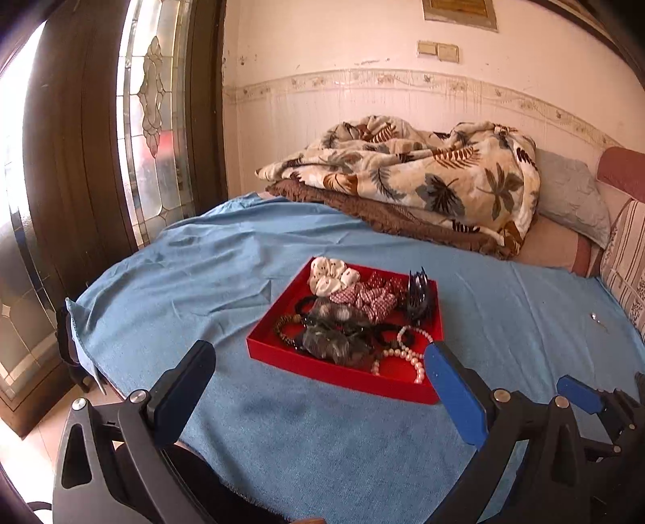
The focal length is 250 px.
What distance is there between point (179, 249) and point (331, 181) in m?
0.470

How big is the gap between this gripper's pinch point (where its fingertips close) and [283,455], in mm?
163

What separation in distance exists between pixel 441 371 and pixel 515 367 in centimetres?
32.0

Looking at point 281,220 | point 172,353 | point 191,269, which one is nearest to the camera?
point 172,353

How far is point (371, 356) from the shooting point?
298mm

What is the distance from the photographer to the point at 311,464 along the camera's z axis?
0.184 meters

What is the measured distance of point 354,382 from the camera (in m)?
0.254

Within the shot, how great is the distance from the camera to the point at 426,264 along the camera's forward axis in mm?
534

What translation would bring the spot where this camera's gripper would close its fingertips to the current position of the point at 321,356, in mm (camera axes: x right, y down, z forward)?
(1, 59, 127)

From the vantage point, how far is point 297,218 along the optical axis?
0.729m

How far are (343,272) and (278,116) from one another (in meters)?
0.991

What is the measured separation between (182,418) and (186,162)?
121.8 centimetres

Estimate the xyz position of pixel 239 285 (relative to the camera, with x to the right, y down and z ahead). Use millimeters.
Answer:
(-148, 29, 435)

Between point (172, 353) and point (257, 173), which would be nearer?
point (172, 353)

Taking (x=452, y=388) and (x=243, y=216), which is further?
(x=243, y=216)

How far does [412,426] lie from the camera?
0.701 ft

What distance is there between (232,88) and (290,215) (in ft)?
3.162

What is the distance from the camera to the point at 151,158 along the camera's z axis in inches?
31.29

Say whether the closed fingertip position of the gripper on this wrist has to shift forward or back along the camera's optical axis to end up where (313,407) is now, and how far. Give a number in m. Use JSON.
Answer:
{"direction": "forward", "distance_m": 0.108}

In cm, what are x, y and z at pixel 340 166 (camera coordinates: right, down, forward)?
(6.2, -33.3, 74.4)

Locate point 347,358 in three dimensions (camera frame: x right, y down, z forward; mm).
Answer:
(29, 96, 256)

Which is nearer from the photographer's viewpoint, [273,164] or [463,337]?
[463,337]

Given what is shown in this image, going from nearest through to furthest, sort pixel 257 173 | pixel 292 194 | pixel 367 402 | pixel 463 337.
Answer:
pixel 367 402, pixel 463 337, pixel 292 194, pixel 257 173

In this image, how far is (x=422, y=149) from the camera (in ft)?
2.305

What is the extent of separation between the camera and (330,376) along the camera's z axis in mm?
260

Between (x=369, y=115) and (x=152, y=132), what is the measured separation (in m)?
0.906

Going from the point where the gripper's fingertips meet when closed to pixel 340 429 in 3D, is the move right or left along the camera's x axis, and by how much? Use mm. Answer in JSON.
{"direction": "right", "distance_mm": 21}
